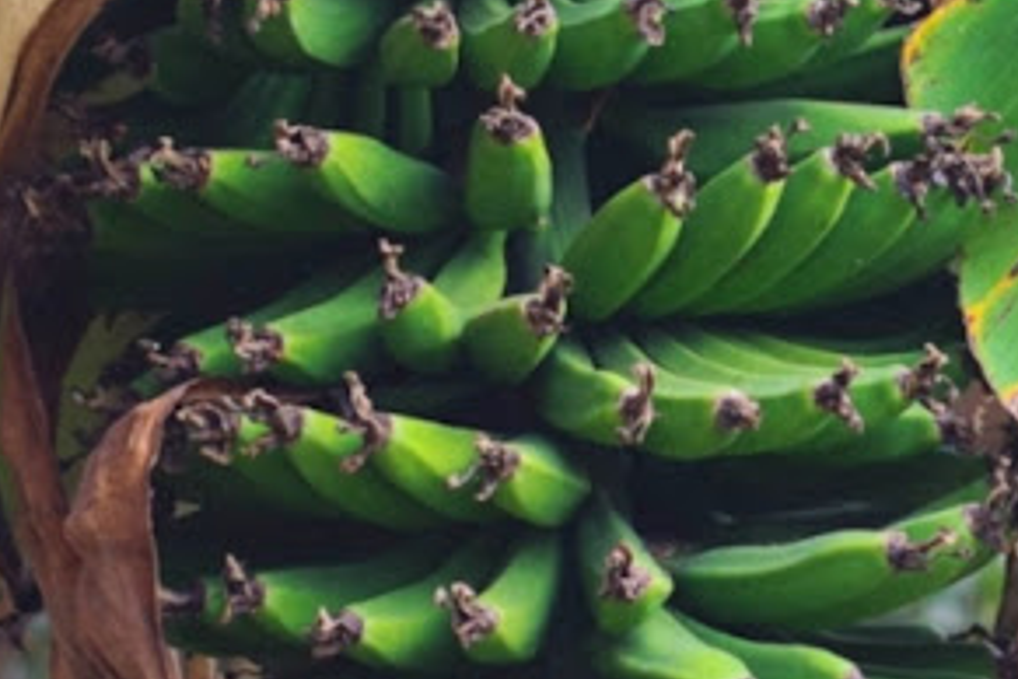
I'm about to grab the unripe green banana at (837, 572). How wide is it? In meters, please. 0.03 m
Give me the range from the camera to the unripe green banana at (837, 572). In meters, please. 1.47 m
